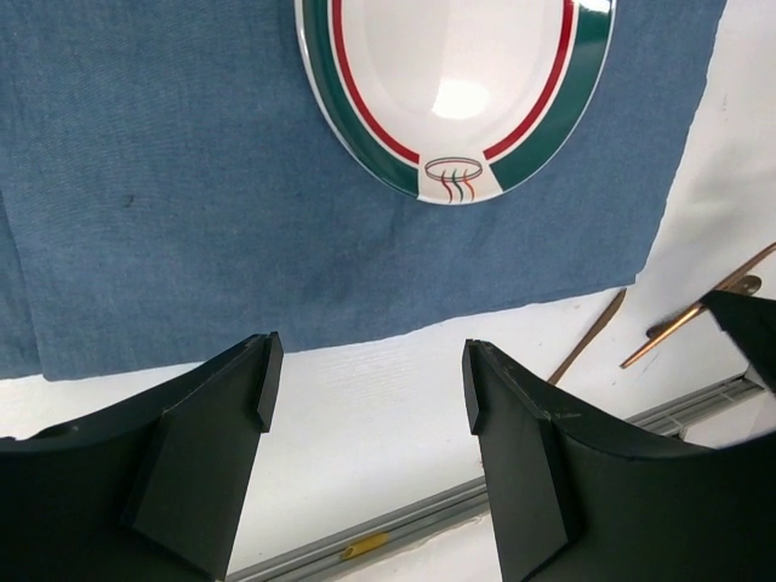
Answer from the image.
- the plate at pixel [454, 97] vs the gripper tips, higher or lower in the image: higher
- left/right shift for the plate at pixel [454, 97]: right: 4.3 cm
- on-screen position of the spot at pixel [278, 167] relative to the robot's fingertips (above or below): above
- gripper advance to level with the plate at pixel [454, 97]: 18.5 cm
